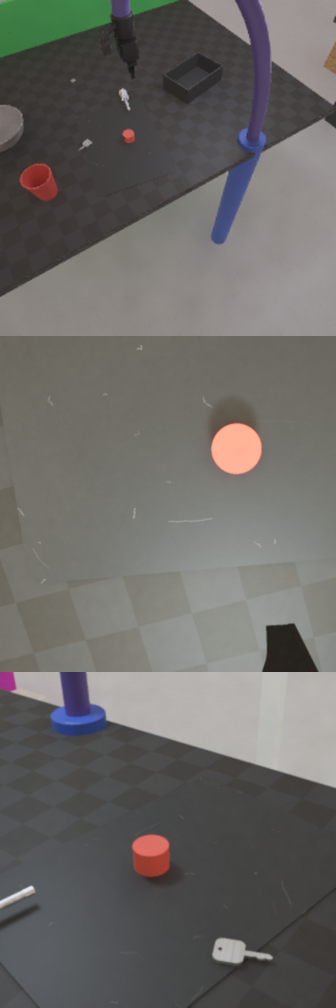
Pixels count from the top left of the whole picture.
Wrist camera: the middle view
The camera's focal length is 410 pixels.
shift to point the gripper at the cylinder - Left 0.010 m, then up 0.047 m.
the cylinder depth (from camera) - 0.311 m.
